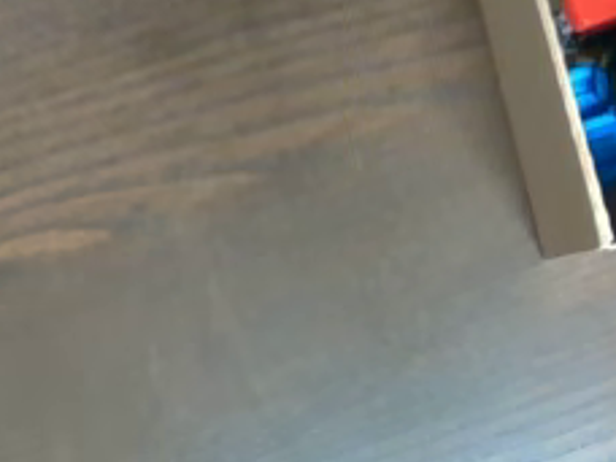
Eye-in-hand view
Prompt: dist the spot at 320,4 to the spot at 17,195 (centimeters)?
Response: About 16.9cm, straight-line.

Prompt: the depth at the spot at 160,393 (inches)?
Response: 16.0in from the camera.

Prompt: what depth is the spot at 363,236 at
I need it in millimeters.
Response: Around 407mm.

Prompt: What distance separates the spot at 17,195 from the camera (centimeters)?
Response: It's roughly 41.7cm from the lens.

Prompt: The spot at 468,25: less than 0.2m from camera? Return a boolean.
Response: False

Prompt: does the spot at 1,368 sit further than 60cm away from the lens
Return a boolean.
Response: False

